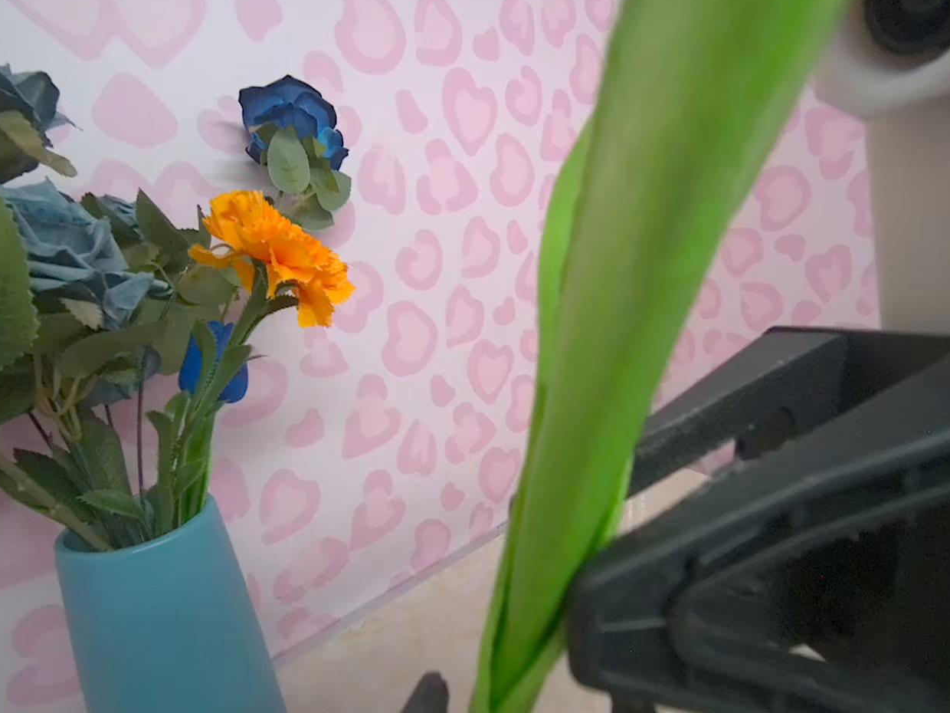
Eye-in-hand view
Prompt: In the camera's view, shifting the gripper which way, left or right, would narrow the sideways gap to the blue vase?
[A] left
[B] right
Response: [A] left

Prompt: Which answer, left or right, is the true side of the gripper where the blue vase sits in the camera view?
[A] right
[B] left
Response: [B] left

